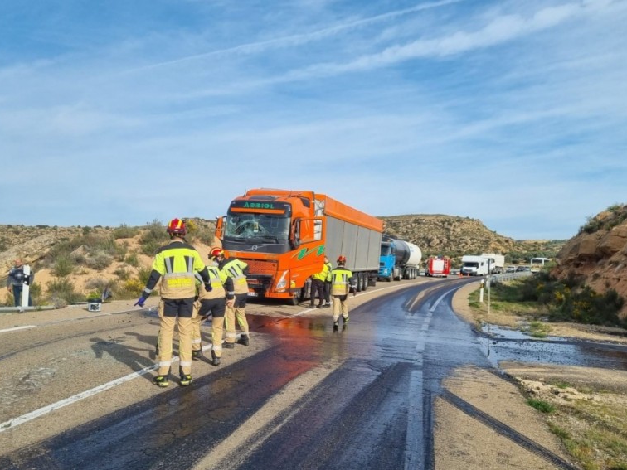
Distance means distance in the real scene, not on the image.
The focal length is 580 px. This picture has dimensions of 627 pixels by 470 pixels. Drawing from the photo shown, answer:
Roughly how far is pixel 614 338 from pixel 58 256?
25.1 meters

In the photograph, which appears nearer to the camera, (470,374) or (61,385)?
(61,385)

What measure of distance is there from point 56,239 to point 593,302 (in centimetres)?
2870

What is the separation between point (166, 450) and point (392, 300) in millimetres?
21358

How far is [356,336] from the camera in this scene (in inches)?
536

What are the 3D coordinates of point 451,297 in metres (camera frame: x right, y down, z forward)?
(7.37, 3.32, 30.80)

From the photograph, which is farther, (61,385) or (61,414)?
(61,385)

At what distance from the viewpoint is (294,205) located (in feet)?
62.6

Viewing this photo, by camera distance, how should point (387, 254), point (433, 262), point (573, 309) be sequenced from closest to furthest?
point (573, 309), point (387, 254), point (433, 262)

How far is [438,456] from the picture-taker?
5.35m

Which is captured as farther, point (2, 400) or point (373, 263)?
point (373, 263)

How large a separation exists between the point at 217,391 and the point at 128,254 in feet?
81.7

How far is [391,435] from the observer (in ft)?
19.4

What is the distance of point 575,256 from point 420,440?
31.9 m

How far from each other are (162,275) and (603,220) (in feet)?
117

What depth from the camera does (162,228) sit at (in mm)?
36451

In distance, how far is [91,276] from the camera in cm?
2631

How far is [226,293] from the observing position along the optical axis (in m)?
9.67

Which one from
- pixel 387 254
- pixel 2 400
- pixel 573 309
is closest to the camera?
pixel 2 400

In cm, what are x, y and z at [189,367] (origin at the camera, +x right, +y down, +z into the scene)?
(-164, 176, 767)

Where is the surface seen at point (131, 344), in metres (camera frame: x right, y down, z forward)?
(-3.32, 2.00, 10.57)

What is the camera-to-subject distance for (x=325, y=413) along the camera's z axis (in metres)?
6.60

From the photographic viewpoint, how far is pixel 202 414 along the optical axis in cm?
626
